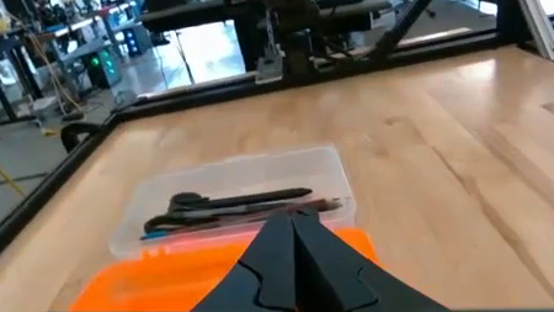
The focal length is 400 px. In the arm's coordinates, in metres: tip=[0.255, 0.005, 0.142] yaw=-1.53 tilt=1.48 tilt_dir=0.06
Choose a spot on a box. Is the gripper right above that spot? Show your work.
Box: pixel (257, 175)
Spot straight below the gripper: below the picture
Offset right in the picture ≈ -0.032 m
Offset up in the picture ≈ 0.301 m
Picture right, in the arm's axes = (cos(yaw), sin(yaw)) = (cos(-1.53), sin(-1.53)) = (0.041, -0.999)
Picture up, in the arm's axes = (-sin(yaw), cos(yaw)) = (0.999, 0.041)
Move = offset right × picture right + offset up × picture up = -0.032 × (0.041, -0.999) + 0.301 × (0.999, 0.041) = (0.299, 0.044) m
Goal = tip + move = (0.255, 0.005) + (0.299, 0.044) = (0.554, 0.049) m
Length of the move = √(0.299² + 0.044²) = 0.302 m
Lined up (within 0.02 m)? 0.302 ≥ 0.02, so no
